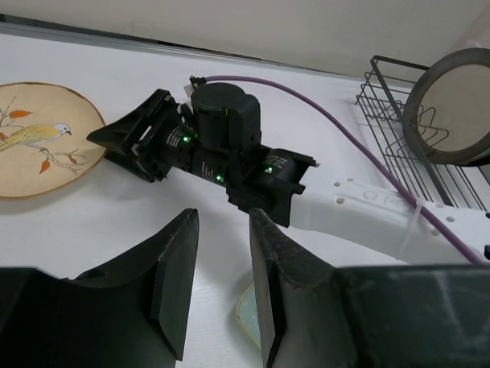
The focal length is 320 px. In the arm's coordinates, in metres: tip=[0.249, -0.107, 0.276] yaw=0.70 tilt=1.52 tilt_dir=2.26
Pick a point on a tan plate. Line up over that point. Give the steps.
Tan plate: pixel (23, 138)
Spot straight below the gripper: (165, 325)
Gap right in the image ~ -0.220 m
Gap up in the image ~ 0.219 m
Image right, in the arm's axes = (cos(yaw), sin(yaw)) = (cos(0.70), sin(0.70)) = (0.765, 0.644)
Image up, in the arm's axes = (-sin(yaw), cos(yaw)) = (-0.644, 0.765)
Move = gap right * image right + gap up * image up = -0.220 * (0.765, 0.644) + 0.219 * (-0.644, 0.765) = (-0.309, 0.026) m
Goal = tip + move = (0.249, -0.107) + (-0.309, 0.026) = (-0.060, -0.081) m
Length of the move = sqrt((-0.309)**2 + 0.026**2) = 0.310 m
Lined up before the move (within 0.02 m)? 0.310 >= 0.02, so no
